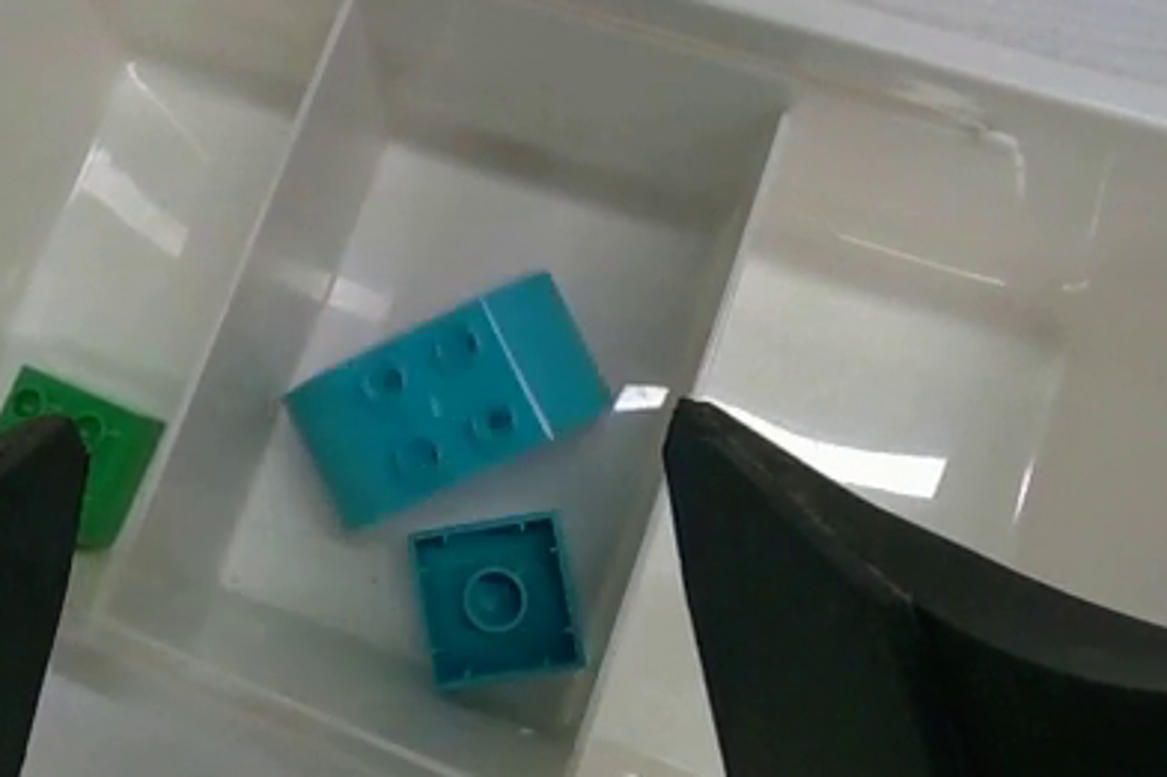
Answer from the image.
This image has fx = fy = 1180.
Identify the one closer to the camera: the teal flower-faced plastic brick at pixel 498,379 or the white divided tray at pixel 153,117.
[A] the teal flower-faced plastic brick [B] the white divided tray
[A] the teal flower-faced plastic brick
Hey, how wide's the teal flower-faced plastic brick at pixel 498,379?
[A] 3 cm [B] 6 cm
[A] 3 cm
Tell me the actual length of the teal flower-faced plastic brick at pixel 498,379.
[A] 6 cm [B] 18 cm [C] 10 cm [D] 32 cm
[A] 6 cm
